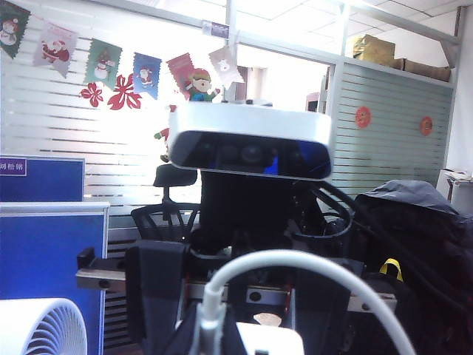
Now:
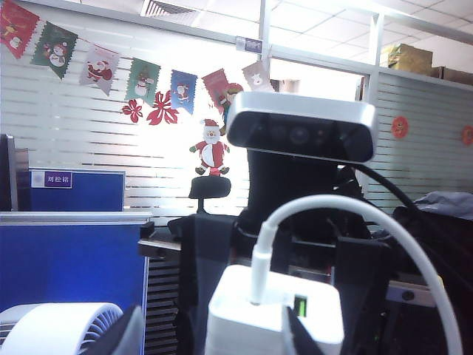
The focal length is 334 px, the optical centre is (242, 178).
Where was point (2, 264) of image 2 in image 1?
out of view
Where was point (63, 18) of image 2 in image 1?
out of view
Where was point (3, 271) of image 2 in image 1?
out of view
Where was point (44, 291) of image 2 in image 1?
out of view
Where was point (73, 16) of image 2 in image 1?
out of view
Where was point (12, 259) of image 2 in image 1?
out of view
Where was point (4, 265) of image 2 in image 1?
out of view
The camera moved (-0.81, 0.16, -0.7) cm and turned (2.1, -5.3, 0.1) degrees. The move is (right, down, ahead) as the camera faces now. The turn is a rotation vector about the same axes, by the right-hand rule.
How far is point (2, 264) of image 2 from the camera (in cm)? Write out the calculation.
Same point in image 1: out of view, so can't triangulate
Estimated depth: about 61.5 cm
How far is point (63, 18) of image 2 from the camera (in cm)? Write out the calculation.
Same point in image 1: out of view, so can't triangulate
Estimated depth: about 120.3 cm
